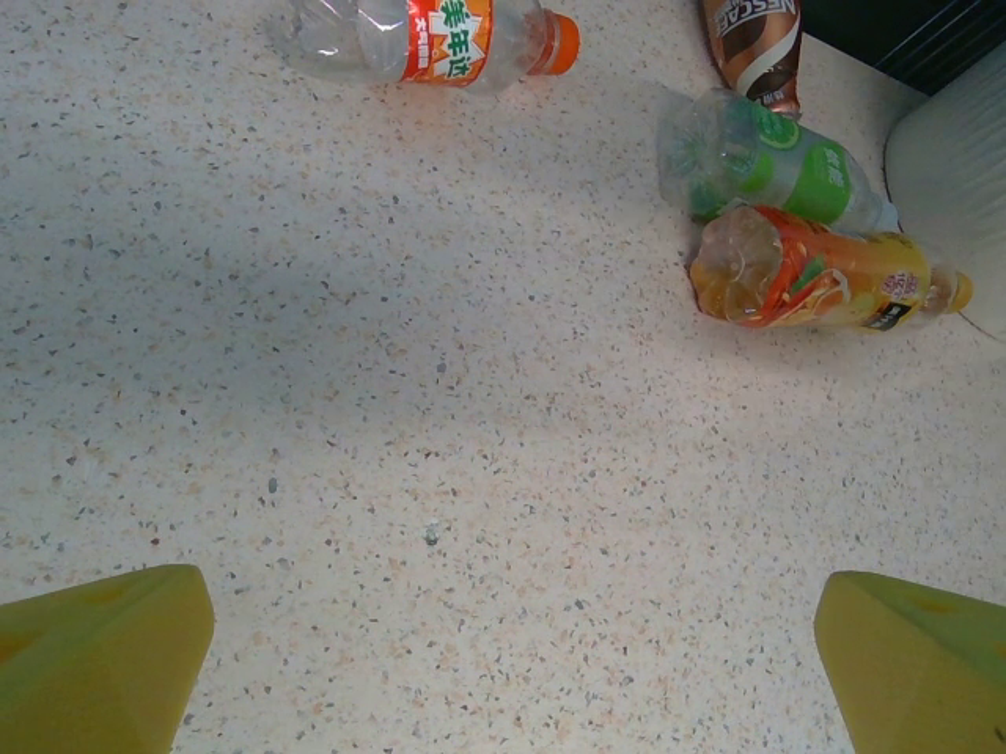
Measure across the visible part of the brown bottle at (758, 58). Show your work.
Physical size: about 5.5 cm
Edge pixels: (712, 58), (799, 58)
Size in pixels = 799 - 712 = 87 px
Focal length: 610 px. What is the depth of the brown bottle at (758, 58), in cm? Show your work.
Distance = focal length * physical size / size in pixels = 610 * 5.5 / 87 = 38.6 cm
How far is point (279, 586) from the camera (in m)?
0.215
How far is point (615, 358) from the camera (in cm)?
31.1
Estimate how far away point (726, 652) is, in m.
0.284
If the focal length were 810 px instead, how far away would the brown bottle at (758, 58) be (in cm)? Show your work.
Distance = focal length * physical size / size in pixels = 810 * 5.5 / 87 = 51.2 cm
